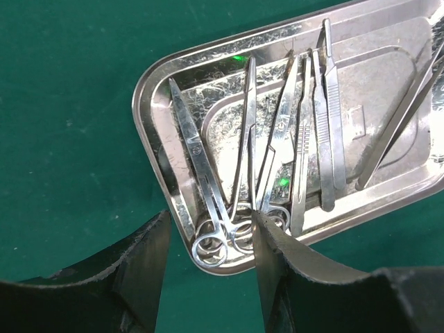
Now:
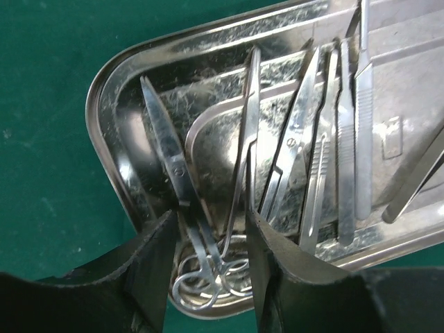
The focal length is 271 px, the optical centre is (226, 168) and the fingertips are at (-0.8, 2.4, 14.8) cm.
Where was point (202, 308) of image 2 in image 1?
[215, 265]
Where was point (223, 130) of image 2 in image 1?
[230, 117]
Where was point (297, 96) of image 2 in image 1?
[283, 91]
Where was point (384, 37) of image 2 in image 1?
[344, 47]
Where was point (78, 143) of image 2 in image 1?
[120, 129]
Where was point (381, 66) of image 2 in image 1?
[344, 68]
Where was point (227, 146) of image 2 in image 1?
[233, 129]
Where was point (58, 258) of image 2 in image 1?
[100, 224]
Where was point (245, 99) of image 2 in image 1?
[246, 94]
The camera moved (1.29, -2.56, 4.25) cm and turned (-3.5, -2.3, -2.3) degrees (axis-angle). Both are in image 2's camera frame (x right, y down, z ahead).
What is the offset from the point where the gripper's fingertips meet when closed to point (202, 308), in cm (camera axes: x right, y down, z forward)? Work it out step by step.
Match in image 1: (215, 265)
Lens distortion: small
With the camera's turn undone = (215, 265) rotated by (3.5, 2.3, 2.3) degrees = (223, 246)
Disparity in y = 246 - 308 = -62 px
Pixels from centre = 246 - 168 = 78 px
Depth = (focal length * move down - pixels from centre * move ahead) / disparity = (271 * (-2.56) - 78 * 4.25) / (-62) = (-693.76 - 331.5) / (-62) = -1025.26 / (-62) = 16.5 cm
Right of the camera = (x - centre x) * depth / focal length = (202 - 226) * 16.5 / 271 = -1.5 cm
Down from the camera = (y - centre y) * depth / focal length = (308 - 168) * 16.5 / 271 = 8.5 cm
From the fingertips = (right, down, depth) - fingertips = (-1.5, 8.5, 16.5) - (-0.8, 2.4, 14.8) = (-0.7, 6.1, 1.7) cm
Between the fingers? no
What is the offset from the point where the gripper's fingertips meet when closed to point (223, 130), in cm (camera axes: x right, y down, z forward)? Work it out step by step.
Match in image 1: (230, 117)
Lens distortion: small
With the camera's turn undone = (230, 117) rotated by (3.5, 2.3, 2.3) degrees = (243, 100)
Disparity in y = 100 - 130 = -30 px
Pixels from centre = 100 - 168 = -68 px
Depth = (focal length * move down - pixels from centre * move ahead) / disparity = (271 * (-2.56) - (-68) * 4.25) / (-30) = (-693.76 - (-289)) / (-30) = -404.76 / (-30) = 13.5 cm
Right of the camera = (x - centre x) * depth / focal length = (223 - 226) * 13.5 / 271 = -0.1 cm
Down from the camera = (y - centre y) * depth / focal length = (130 - 168) * 13.5 / 271 = -1.9 cm
From the fingertips = (right, down, depth) - fingertips = (-0.1, -1.9, 13.5) - (-0.8, 2.4, 14.8) = (0.7, -4.3, -1.3) cm
Between the fingers? no
